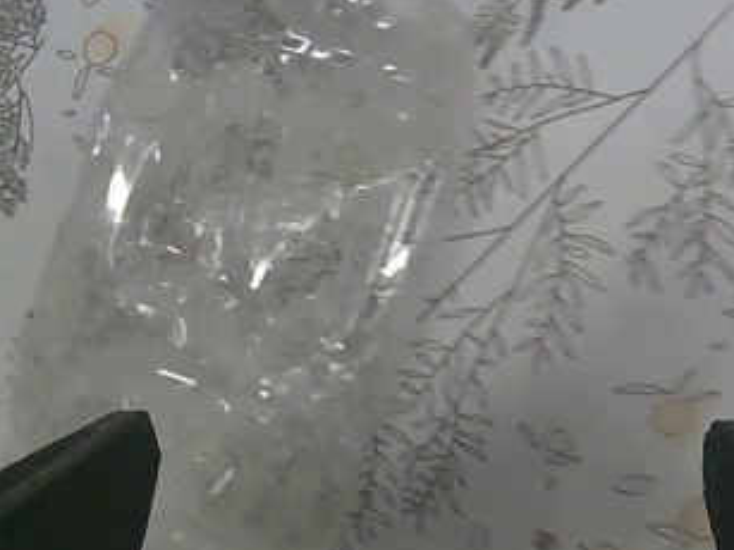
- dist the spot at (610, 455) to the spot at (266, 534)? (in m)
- 0.083 m
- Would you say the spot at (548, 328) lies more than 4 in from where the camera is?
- yes
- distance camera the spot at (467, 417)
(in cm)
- 21.8 cm
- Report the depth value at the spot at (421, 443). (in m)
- 0.221 m
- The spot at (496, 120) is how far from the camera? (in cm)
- 21.7 cm
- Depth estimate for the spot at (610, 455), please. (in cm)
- 20.9 cm
